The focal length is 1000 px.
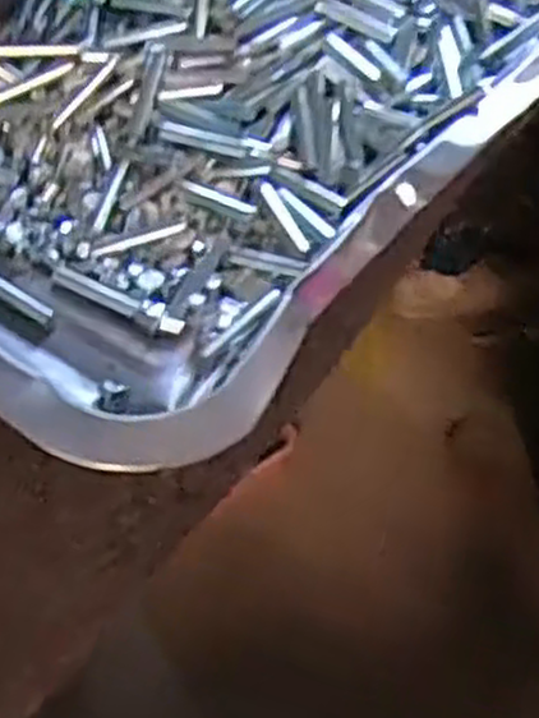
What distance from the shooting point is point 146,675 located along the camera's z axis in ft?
2.70

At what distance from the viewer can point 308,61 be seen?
0.30 m

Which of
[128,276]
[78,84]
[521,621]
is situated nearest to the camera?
[128,276]

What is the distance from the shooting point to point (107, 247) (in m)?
0.28

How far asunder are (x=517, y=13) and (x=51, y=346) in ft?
0.62

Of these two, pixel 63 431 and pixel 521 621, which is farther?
pixel 521 621

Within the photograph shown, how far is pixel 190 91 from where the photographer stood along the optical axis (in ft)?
0.98

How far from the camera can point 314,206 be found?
0.917ft

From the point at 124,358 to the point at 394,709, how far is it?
63.2 centimetres

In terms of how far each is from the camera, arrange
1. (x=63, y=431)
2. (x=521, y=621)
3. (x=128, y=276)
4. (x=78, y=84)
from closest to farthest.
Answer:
(x=63, y=431) < (x=128, y=276) < (x=78, y=84) < (x=521, y=621)

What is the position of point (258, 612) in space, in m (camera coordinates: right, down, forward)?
(-0.008, 0.207, 0.844)

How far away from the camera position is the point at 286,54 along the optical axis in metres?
0.30

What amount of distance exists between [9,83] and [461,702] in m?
0.65

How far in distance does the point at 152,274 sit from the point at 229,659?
0.62 m

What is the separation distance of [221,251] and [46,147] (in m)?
0.07

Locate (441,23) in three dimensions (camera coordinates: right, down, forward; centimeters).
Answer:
(5.6, -10.9, 31.8)

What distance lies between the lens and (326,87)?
295mm

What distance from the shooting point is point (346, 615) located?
0.84 metres

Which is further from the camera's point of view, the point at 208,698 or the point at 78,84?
the point at 208,698

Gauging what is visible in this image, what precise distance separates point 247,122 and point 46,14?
0.08 m

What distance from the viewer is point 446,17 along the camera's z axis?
0.32 metres

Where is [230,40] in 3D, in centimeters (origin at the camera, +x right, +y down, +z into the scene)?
(-1.2, -9.8, 30.2)
